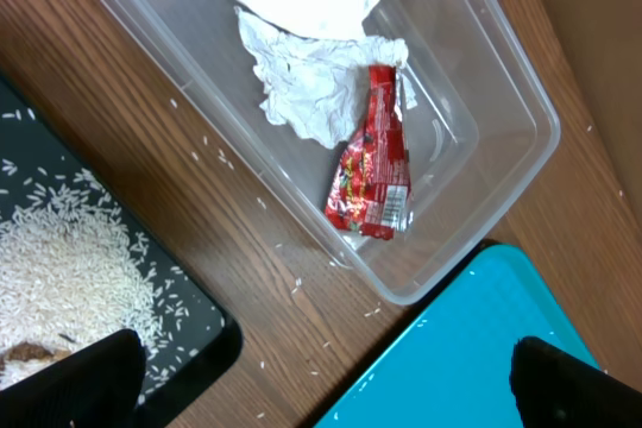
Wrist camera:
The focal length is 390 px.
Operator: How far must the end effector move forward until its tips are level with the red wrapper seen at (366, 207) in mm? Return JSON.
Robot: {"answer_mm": 214}
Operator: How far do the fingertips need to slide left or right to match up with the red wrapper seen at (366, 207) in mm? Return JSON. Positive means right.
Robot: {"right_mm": 31}
